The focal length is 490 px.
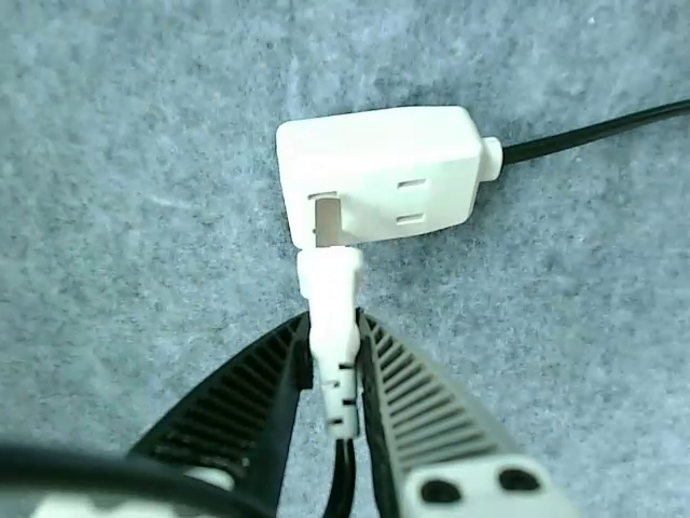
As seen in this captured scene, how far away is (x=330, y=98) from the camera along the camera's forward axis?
131 mm

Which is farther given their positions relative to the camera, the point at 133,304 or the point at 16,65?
the point at 133,304

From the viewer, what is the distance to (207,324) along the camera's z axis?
0.16 m

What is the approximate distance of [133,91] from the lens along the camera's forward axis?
130 mm

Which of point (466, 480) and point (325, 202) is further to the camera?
point (325, 202)

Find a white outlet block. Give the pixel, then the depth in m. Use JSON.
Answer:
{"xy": [377, 174], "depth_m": 0.119}

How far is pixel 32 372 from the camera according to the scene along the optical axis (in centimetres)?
17.0

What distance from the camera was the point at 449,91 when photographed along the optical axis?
131 millimetres

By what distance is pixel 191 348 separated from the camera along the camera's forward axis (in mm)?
166

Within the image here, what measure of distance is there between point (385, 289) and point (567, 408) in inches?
3.39

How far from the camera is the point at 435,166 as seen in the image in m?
0.12

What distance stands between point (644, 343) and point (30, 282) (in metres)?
0.20

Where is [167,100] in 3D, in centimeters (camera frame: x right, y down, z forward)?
(-4.7, -4.3, 13.1)

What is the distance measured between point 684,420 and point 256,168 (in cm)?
18.3

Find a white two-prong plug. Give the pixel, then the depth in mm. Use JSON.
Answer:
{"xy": [332, 308], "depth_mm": 121}

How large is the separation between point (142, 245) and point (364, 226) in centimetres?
7.0

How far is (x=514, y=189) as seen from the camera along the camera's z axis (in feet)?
0.47

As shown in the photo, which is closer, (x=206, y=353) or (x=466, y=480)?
(x=466, y=480)

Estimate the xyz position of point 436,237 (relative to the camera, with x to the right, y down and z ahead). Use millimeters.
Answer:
(28, -7, 149)
